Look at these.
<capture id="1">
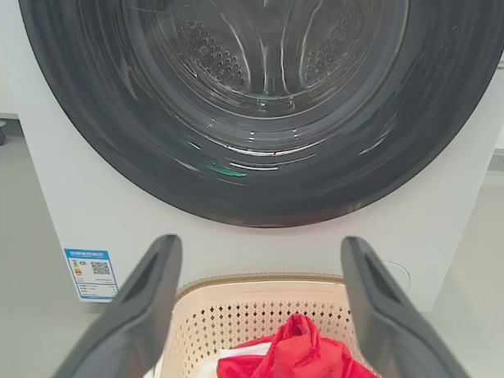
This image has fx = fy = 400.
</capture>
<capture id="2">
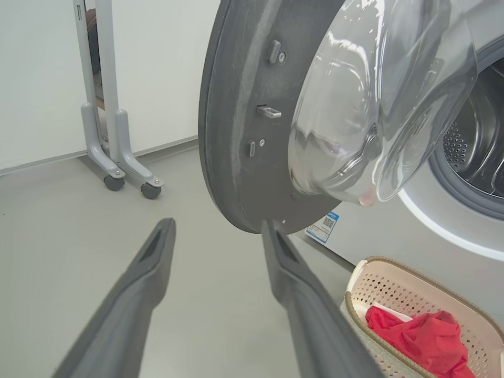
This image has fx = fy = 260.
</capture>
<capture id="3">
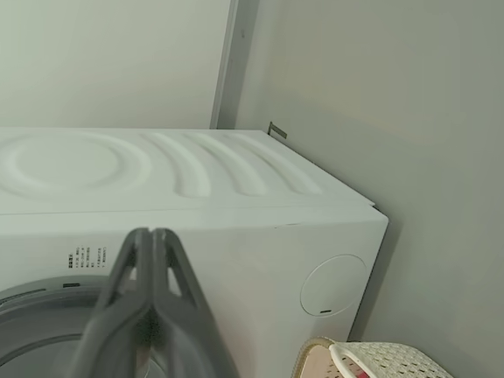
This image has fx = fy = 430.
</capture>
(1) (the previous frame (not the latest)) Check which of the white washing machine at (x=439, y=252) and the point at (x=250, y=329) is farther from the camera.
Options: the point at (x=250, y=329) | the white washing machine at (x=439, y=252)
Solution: the white washing machine at (x=439, y=252)
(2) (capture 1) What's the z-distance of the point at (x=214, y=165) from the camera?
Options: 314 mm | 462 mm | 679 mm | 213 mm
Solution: 462 mm
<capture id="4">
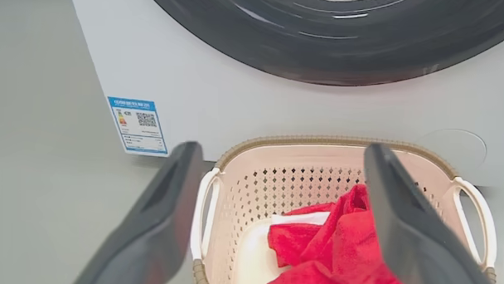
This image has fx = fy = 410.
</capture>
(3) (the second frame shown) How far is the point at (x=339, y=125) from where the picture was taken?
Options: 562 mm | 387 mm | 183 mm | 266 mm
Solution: 266 mm
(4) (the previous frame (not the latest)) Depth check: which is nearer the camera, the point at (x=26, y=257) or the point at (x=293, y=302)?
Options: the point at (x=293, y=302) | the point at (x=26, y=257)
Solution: the point at (x=26, y=257)
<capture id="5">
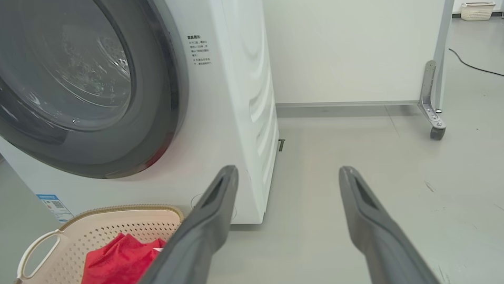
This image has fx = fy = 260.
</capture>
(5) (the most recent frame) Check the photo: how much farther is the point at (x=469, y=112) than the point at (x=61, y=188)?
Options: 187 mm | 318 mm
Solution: 318 mm
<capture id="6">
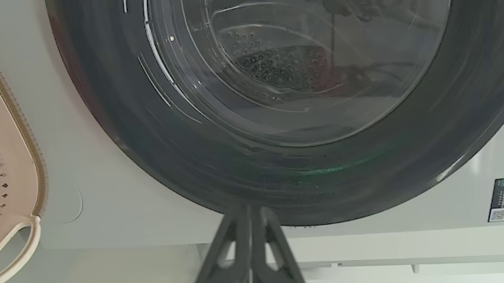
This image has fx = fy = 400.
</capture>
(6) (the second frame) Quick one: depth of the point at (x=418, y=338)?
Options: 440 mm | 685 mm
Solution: 440 mm
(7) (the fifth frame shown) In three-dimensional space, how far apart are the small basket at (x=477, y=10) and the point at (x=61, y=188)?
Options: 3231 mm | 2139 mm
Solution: 3231 mm
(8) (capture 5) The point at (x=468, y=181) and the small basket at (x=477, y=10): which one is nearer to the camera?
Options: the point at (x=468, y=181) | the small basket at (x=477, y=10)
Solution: the point at (x=468, y=181)
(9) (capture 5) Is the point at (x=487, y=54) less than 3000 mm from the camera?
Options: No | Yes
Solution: Yes
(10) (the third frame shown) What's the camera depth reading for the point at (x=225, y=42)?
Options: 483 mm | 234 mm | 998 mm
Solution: 998 mm
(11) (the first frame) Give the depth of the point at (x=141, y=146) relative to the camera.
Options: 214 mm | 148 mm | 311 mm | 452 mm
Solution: 452 mm
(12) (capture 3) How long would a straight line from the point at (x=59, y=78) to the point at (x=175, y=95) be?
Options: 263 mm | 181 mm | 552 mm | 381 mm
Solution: 263 mm
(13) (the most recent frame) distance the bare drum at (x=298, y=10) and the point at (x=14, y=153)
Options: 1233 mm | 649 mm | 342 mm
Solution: 342 mm
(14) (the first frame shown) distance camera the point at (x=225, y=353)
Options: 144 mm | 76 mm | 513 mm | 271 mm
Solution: 513 mm
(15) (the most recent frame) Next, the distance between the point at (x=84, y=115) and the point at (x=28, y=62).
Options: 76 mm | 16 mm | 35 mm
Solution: 76 mm
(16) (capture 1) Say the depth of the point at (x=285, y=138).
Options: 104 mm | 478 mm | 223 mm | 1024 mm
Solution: 478 mm
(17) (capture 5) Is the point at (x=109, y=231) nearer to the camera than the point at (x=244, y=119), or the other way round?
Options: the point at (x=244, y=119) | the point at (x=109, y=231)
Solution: the point at (x=244, y=119)
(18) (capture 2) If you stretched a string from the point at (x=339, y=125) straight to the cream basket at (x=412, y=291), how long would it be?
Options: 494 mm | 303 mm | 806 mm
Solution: 494 mm
